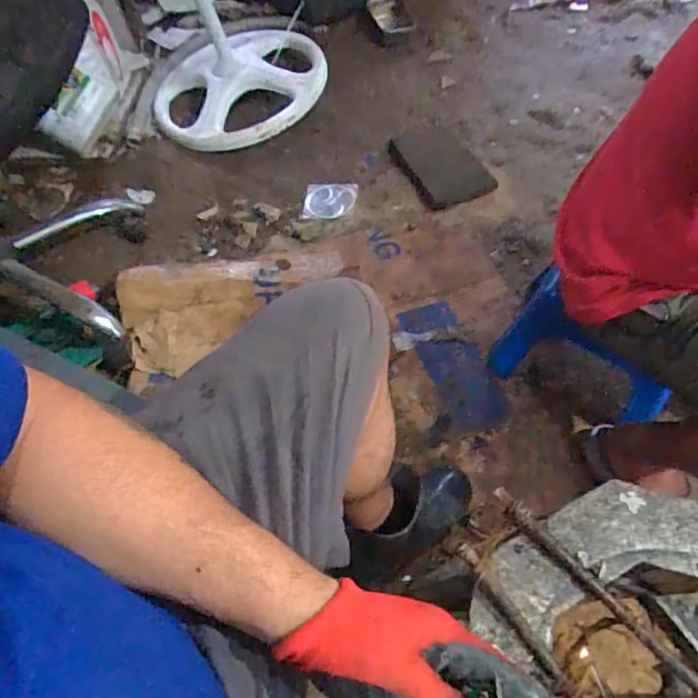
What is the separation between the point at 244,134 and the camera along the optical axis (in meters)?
1.343

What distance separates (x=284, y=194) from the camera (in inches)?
50.12

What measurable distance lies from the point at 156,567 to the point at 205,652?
68 mm

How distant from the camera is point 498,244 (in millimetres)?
1212

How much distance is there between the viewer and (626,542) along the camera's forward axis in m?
0.509

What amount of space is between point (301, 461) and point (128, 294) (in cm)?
79.5

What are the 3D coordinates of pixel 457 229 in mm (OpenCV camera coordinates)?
(248, -273, 1224)

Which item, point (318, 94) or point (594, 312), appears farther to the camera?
point (318, 94)

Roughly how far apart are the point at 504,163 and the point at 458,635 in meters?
1.304

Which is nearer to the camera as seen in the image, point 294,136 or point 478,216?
point 478,216

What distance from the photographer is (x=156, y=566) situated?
33.6 centimetres

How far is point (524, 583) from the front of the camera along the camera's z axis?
0.489 m

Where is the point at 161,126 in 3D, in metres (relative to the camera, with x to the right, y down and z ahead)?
(-0.484, -0.573, 1.384)

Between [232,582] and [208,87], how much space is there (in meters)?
1.285

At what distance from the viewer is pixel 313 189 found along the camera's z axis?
1.287 m

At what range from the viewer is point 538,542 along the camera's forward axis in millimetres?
499

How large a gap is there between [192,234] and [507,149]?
2.703 ft

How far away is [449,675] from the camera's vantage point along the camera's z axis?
319 mm

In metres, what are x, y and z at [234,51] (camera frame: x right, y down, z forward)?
(-0.277, -0.723, 1.303)

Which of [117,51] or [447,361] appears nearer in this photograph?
[447,361]

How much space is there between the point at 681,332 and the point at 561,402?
0.365m

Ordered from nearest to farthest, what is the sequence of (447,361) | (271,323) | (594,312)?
(271,323) → (594,312) → (447,361)

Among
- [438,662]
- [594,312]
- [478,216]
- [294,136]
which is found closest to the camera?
[438,662]
